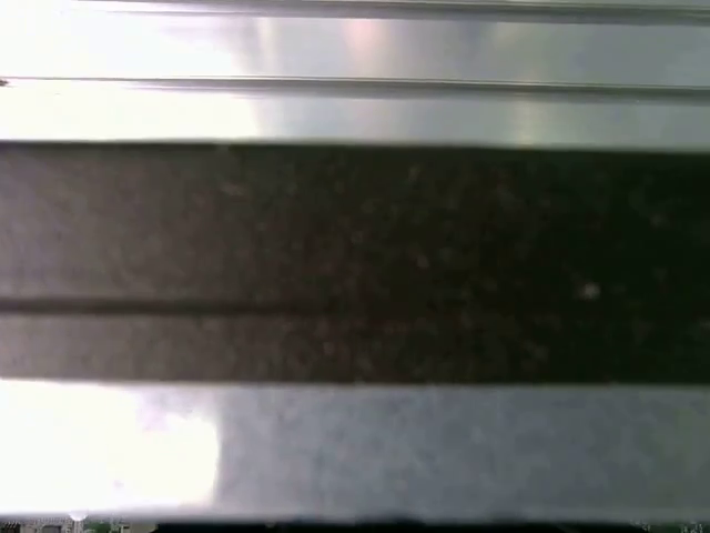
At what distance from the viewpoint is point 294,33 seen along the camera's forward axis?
0.206 meters

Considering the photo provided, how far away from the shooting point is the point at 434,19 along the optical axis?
0.206 m

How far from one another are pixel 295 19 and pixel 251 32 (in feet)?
0.072

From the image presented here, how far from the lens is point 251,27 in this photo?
0.206 m

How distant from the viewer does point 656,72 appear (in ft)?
0.670

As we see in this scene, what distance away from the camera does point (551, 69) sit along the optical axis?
0.205 metres

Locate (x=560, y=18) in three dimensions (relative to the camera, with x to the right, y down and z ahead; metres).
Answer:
(0.098, -0.120, 0.206)

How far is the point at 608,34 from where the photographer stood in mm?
205

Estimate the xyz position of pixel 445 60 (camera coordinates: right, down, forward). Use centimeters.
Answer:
(4.3, -9.9, 20.5)

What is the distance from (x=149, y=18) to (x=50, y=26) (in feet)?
0.153

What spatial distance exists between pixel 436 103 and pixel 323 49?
59 mm

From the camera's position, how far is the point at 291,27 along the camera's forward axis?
0.206 m

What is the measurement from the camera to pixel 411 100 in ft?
0.688

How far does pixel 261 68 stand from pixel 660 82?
188 mm

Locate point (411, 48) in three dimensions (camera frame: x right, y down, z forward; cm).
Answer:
(2.6, -10.5, 20.5)

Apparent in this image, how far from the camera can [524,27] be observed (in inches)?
8.10
